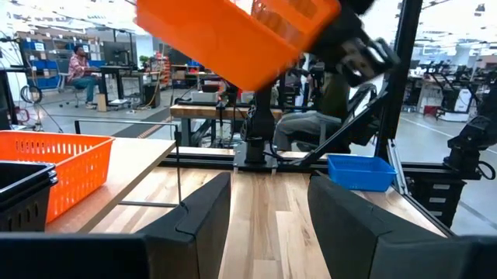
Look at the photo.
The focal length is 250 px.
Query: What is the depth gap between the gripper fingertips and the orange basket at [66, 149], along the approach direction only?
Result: approx. 21.0 centimetres
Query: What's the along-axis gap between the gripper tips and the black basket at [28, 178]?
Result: approx. 6.0 centimetres
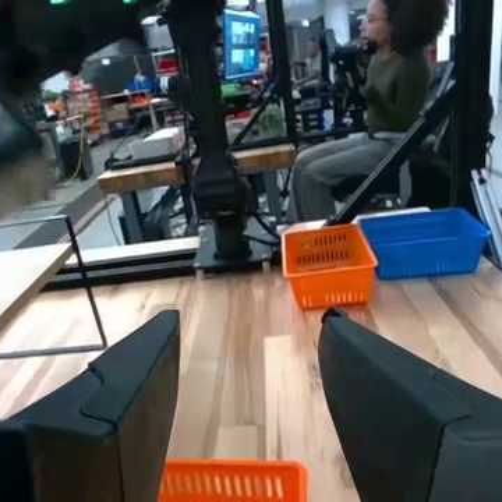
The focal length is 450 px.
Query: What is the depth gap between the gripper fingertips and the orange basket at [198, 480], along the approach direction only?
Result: approx. 15.1 centimetres
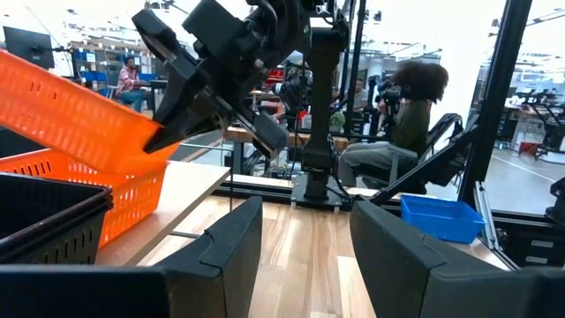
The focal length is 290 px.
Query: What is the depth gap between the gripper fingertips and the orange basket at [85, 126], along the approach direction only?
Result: approx. 14.3 centimetres
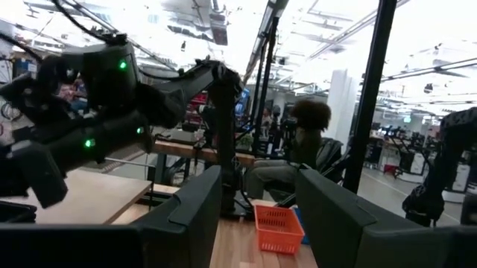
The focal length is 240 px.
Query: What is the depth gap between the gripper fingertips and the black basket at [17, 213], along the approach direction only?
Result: approx. 8.9 centimetres
